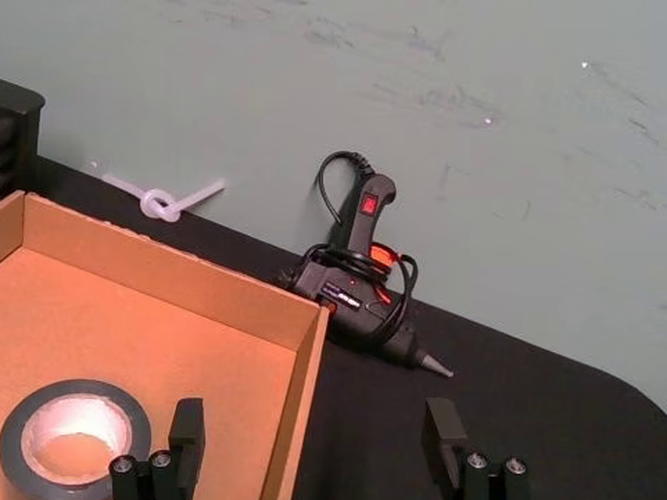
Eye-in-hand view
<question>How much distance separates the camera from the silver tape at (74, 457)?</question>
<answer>9.3 inches, roughly.</answer>
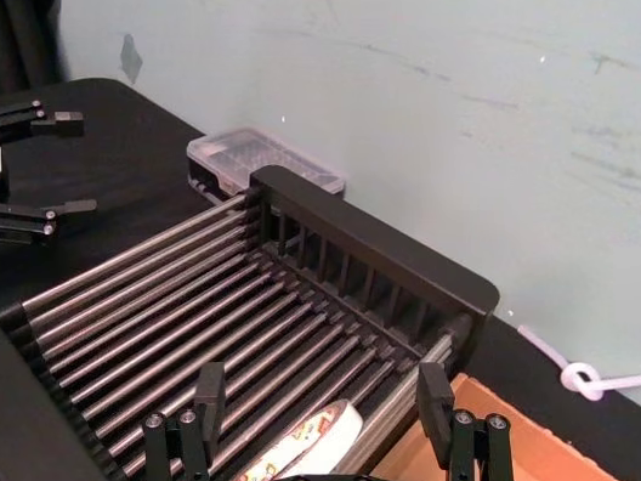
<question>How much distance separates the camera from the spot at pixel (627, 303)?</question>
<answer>13.0 inches, roughly.</answer>
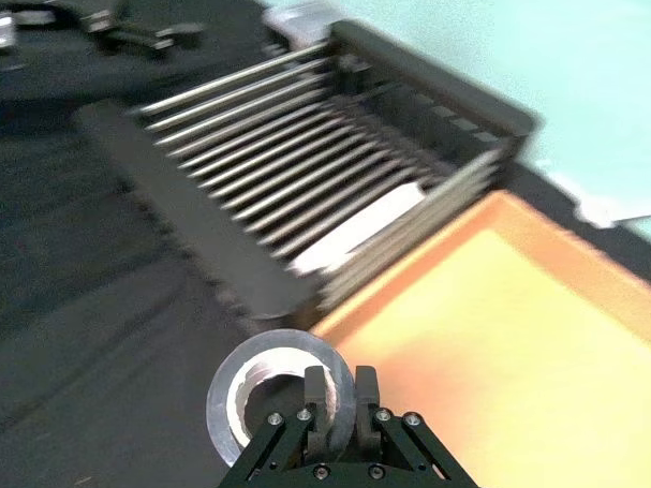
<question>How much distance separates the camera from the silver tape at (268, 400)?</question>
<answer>10.0 inches, roughly.</answer>
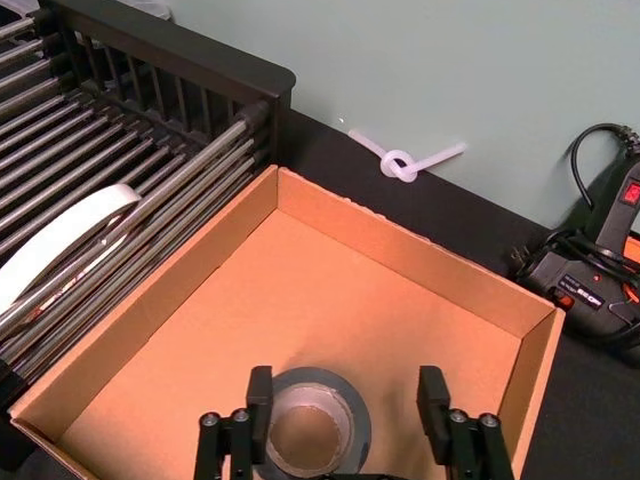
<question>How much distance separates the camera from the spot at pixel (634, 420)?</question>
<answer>9.8 inches, roughly.</answer>
